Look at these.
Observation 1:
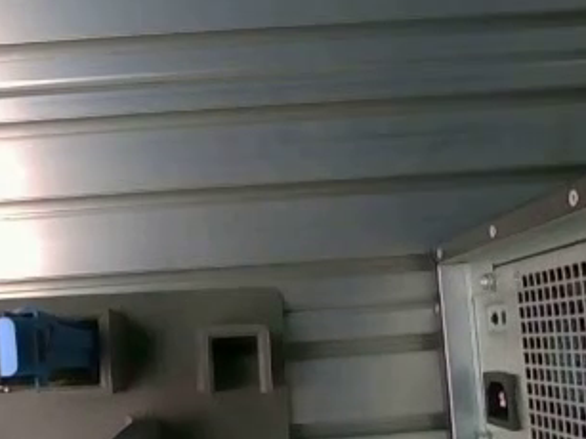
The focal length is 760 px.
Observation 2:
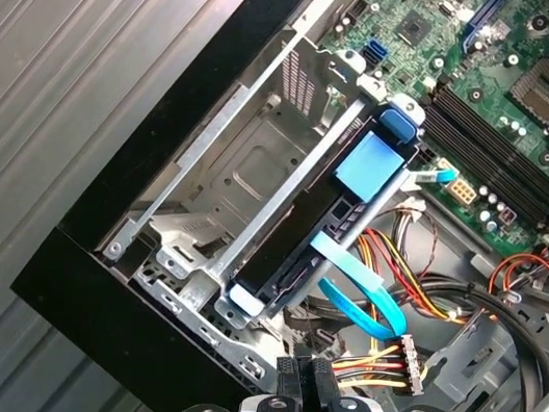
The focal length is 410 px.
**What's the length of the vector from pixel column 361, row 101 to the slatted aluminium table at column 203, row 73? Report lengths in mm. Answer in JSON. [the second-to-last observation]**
{"answer_mm": 81}

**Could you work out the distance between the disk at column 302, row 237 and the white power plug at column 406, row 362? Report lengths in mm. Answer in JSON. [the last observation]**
{"answer_mm": 70}

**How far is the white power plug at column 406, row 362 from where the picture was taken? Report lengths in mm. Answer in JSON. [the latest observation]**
{"answer_mm": 164}

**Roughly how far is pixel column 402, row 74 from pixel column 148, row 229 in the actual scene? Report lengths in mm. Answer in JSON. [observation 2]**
{"answer_mm": 240}

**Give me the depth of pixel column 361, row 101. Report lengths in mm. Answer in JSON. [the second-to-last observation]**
{"answer_mm": 394}

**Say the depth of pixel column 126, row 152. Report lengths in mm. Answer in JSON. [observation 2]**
{"answer_mm": 175}

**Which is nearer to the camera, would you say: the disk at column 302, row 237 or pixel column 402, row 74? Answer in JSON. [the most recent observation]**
{"answer": "disk at column 302, row 237"}

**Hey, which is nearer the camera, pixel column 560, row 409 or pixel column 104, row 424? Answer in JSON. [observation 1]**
{"answer": "pixel column 560, row 409"}

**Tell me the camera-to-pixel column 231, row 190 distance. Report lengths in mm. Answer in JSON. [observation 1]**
{"answer_mm": 380}

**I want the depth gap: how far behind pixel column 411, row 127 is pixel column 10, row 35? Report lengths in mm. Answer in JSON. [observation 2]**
{"answer_mm": 180}

